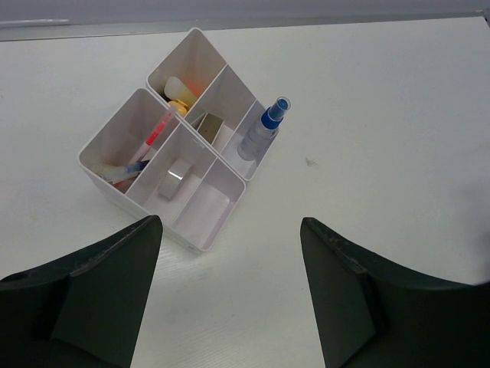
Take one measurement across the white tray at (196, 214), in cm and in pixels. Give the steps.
Physical span ≈ 17.2 cm
Opposite edges: (132, 94), (241, 194)
Span in the image = √((241 - 132)² + (194 - 94)²) = 148 px
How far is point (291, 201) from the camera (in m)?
0.44
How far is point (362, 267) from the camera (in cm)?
8.4
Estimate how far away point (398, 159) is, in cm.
52.2
